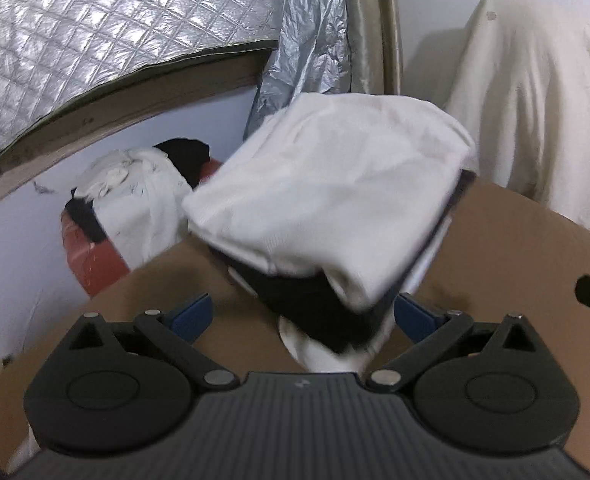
The spot at pixel [485, 295]: more than 20 inches from the lens or not?
Options: No | Yes
=> No
Compute the depth of the spot at pixel [436, 198] in camera coordinates.
Options: 10.6 inches | 3.9 inches | 2.3 inches | 6.4 inches
=> 10.6 inches
Looking at this photo, would you say the spot at pixel [254, 187] is nearer to the camera than the spot at pixel [168, 149]?
Options: Yes | No
=> Yes
dist the spot at pixel [281, 70] to the spot at pixel [436, 198]?
Options: 60.6 inches | 31.2 inches | 16.1 inches
=> 31.2 inches
The spot at pixel [281, 70] further away than the spot at pixel [543, 279]?
Options: No | Yes
=> Yes
